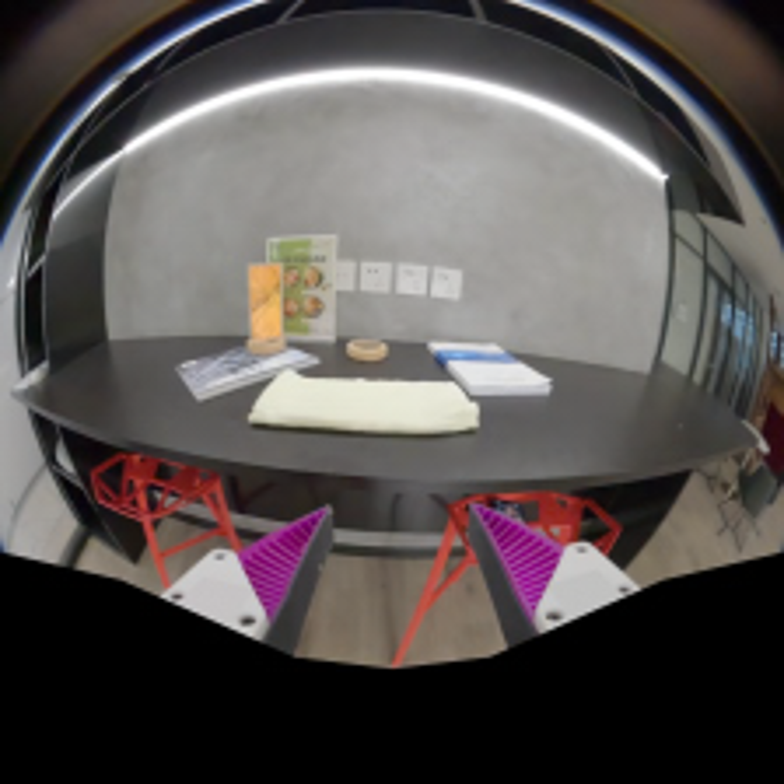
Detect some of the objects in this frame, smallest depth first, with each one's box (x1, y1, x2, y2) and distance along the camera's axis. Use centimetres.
- folded cream towel: [248, 371, 480, 434]; 51.0 cm
- magazine: [175, 346, 318, 402]; 61.7 cm
- orange sign stand: [245, 262, 287, 354]; 67.7 cm
- white book stack: [427, 343, 553, 396]; 69.0 cm
- red metal stool: [392, 490, 623, 668]; 77.6 cm
- green white poster: [266, 234, 336, 340]; 77.9 cm
- round wooden coaster: [346, 340, 388, 360]; 79.0 cm
- white wall socket: [336, 259, 357, 290]; 83.8 cm
- white wall socket: [430, 266, 462, 301]; 84.5 cm
- white wall socket: [360, 262, 392, 294]; 84.6 cm
- white wall socket: [396, 262, 430, 298]; 84.8 cm

